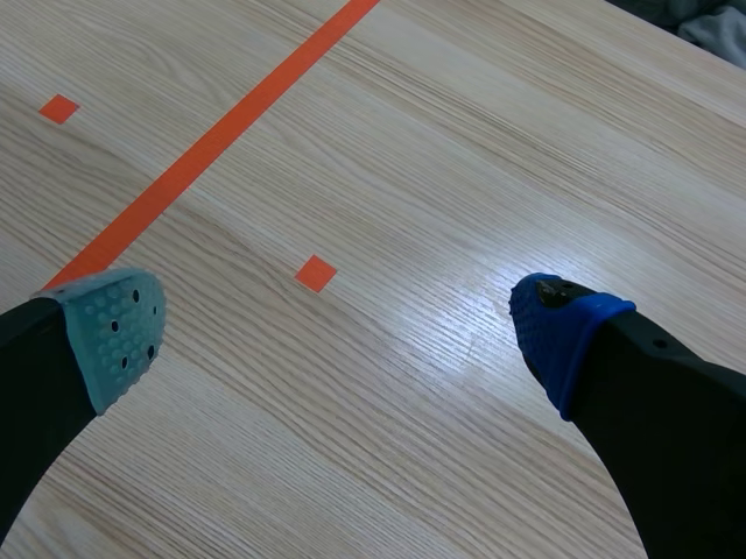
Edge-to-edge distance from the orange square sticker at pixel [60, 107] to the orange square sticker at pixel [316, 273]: 198 mm
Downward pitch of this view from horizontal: 66°
